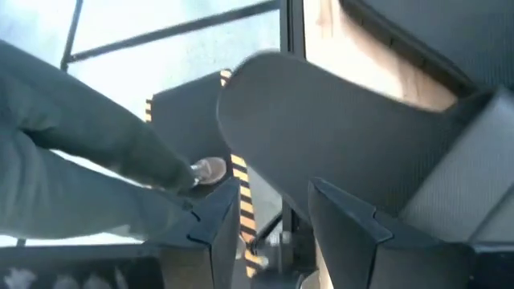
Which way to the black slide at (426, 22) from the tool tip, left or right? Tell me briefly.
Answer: The black slide at (426, 22)? right.
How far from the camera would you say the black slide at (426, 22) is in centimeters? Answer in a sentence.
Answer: The depth is 17.2 centimetres.
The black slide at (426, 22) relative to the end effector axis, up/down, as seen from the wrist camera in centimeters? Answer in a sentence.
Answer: Go 7.1 centimetres up.
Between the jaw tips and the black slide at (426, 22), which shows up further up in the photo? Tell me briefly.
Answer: In the photo, the black slide at (426, 22) appears further up.
